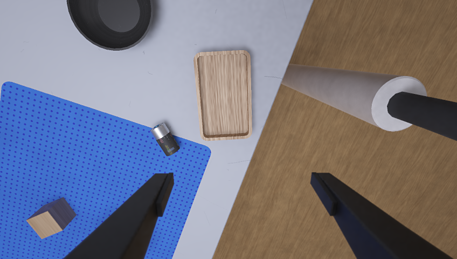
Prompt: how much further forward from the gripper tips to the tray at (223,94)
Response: 0.267m

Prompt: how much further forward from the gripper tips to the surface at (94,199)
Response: 0.256m

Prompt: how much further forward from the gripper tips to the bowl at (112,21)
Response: 0.268m

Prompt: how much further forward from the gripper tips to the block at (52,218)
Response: 0.212m

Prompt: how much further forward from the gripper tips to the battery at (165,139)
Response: 0.239m

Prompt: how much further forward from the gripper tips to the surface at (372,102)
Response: 0.257m

